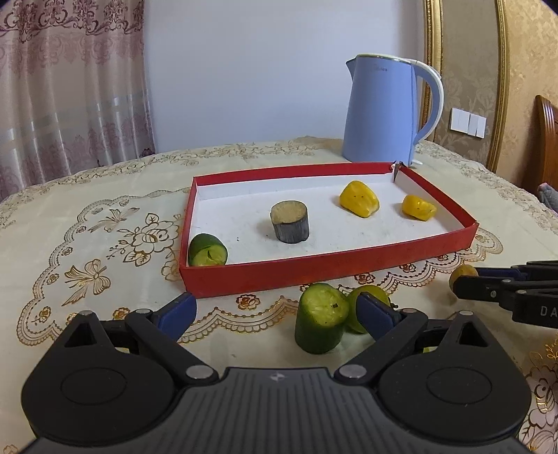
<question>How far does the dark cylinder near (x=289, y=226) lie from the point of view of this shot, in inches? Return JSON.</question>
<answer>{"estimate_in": 9.6}</answer>
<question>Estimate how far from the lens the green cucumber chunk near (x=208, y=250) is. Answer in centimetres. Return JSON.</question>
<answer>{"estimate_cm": 21.1}</answer>
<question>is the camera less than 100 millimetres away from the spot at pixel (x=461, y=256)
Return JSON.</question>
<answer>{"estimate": false}</answer>
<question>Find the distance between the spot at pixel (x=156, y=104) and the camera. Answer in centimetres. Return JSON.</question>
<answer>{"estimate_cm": 109.7}</answer>
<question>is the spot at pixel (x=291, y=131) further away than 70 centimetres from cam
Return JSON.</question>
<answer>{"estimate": true}</answer>
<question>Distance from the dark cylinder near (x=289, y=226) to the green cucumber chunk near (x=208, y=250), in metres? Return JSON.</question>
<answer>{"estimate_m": 0.079}</answer>
